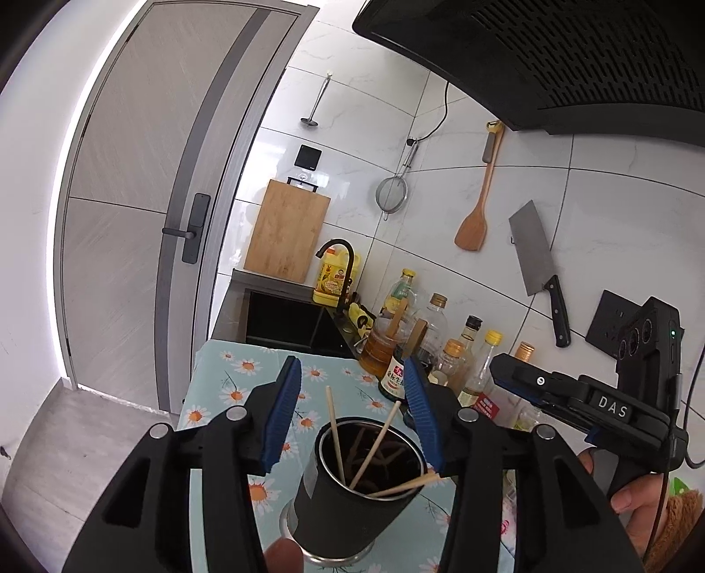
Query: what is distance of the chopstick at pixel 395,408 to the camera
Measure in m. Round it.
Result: 0.26 m.
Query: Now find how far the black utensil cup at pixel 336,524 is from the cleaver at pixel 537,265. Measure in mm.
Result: 509 mm.
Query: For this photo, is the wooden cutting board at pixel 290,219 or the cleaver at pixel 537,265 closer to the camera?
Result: The cleaver.
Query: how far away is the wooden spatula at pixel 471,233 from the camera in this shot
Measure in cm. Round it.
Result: 61 cm.
